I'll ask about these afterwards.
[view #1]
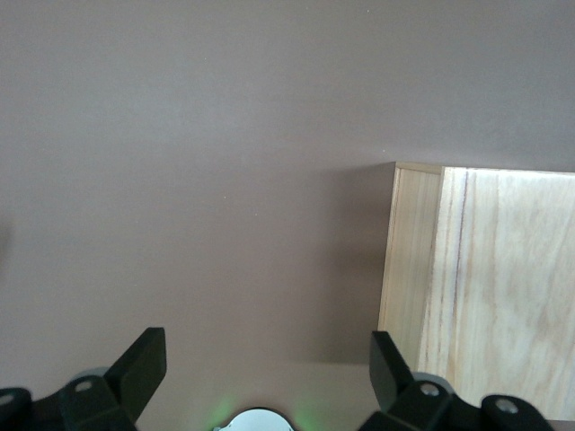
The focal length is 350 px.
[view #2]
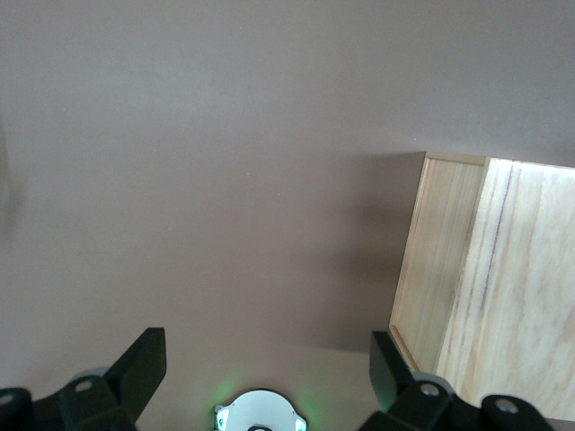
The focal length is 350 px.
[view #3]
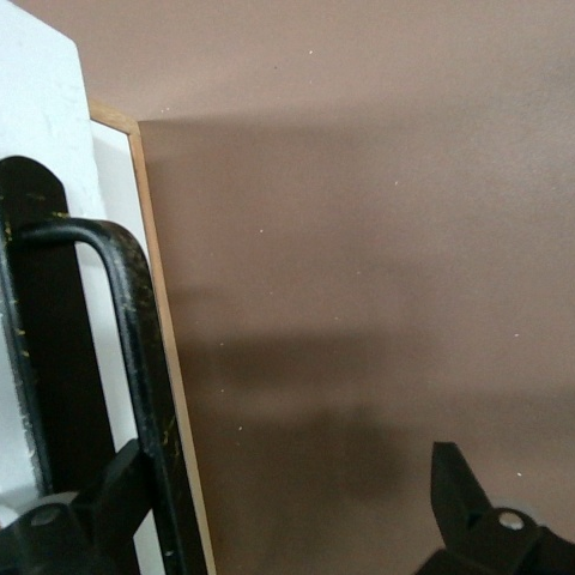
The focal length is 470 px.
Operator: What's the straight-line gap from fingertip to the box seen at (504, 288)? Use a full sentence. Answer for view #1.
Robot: The gap from the gripper tips to the box seen at (504, 288) is around 40.5cm.
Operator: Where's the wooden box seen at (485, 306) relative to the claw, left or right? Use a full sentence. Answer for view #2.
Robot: Relative to my fingers, the wooden box seen at (485, 306) is on my right.
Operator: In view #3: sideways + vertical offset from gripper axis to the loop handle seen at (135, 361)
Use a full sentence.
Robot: To point right at the loop handle seen at (135, 361), I need to shift 4.4cm left and 4.5cm up.
